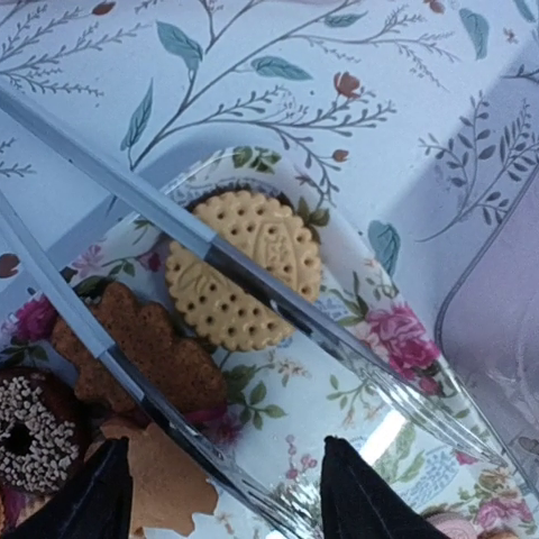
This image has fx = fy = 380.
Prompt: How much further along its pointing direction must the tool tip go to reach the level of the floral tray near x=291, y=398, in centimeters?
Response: 2.8 centimeters.

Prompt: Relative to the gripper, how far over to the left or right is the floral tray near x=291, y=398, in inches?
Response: Right: 0.9 inches.

